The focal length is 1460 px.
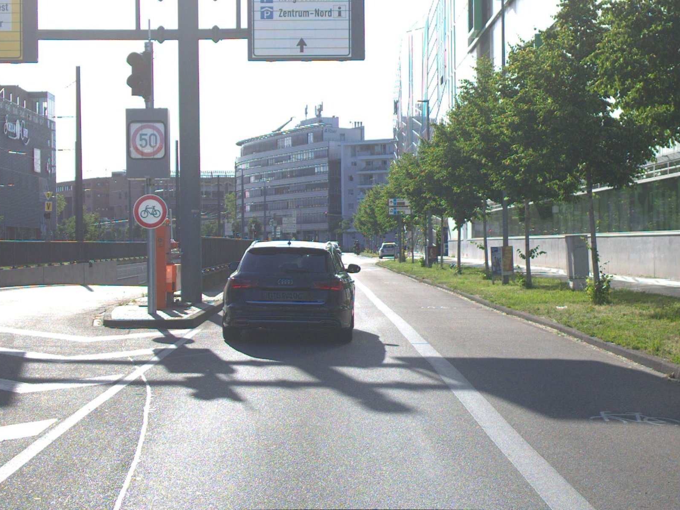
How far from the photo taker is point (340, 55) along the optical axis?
1245 inches

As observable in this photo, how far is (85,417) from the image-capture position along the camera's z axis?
1200cm

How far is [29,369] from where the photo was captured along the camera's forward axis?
16.0 meters

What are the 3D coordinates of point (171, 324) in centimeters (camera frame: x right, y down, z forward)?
(-273, 111, 2356)

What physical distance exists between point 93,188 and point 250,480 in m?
62.3

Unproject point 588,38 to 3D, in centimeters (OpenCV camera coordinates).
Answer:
(500, -432, 2924)

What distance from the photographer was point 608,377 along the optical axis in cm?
1601

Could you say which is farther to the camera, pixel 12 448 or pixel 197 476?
pixel 12 448

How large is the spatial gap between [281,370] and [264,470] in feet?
21.7

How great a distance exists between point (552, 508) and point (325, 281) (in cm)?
1109

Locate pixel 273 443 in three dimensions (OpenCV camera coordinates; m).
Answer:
(-0.50, 1.40, 10.87)

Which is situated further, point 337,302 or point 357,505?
point 337,302

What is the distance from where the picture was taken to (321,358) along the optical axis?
1786 centimetres

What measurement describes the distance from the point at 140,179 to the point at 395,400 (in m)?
12.9

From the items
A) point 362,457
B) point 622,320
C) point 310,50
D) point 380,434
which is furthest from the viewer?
point 310,50

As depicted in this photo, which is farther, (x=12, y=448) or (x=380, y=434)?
(x=380, y=434)

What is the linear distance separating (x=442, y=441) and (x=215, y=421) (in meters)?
1.99

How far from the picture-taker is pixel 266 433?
441 inches

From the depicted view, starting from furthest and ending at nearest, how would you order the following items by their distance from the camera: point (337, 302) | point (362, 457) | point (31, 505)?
point (337, 302) > point (362, 457) > point (31, 505)

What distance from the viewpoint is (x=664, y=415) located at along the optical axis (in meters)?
12.9

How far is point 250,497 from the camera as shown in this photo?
863cm

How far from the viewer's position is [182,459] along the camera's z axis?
10005 mm

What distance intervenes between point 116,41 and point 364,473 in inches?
942
